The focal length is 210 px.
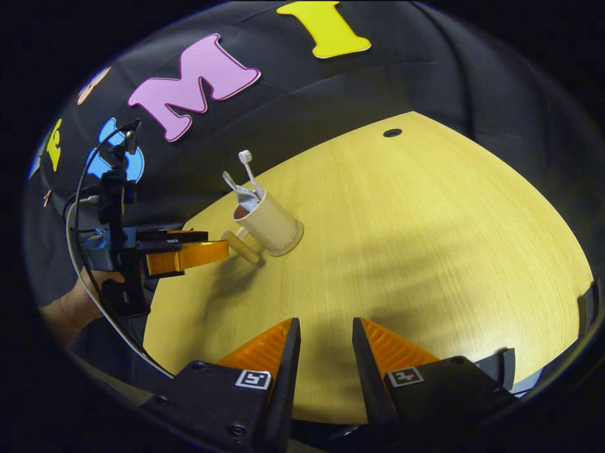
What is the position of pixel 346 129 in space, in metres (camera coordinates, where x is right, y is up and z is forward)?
(0.130, 0.339, 0.543)

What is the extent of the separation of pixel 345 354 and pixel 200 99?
70.6 centimetres

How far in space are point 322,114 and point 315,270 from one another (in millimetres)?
494

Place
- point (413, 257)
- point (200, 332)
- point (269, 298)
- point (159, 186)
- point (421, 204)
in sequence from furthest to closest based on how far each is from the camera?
point (159, 186) > point (200, 332) > point (269, 298) > point (421, 204) > point (413, 257)

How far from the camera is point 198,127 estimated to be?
0.491m

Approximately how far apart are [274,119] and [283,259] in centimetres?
45.5

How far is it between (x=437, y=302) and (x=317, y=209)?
0.897 feet

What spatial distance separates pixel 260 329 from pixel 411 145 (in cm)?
47.9

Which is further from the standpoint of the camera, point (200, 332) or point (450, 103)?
point (450, 103)

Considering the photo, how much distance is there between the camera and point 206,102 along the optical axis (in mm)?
426

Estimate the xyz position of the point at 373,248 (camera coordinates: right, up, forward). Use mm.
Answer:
(93, -32, 252)

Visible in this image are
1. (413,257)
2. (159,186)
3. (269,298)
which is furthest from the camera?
(159,186)

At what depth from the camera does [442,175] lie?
10.11 inches

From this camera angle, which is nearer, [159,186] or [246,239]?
[246,239]

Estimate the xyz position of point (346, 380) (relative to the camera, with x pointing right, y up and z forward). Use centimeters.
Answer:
(4.3, -18.5, 15.1)

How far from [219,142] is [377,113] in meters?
0.492

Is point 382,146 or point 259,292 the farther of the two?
point 382,146

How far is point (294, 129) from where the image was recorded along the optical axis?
546 millimetres

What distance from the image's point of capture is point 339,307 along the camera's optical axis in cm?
22.2

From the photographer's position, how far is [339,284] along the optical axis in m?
0.245

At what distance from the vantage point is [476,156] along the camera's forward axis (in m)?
0.233

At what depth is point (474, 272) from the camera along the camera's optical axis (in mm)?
150

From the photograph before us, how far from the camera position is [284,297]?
0.280 m
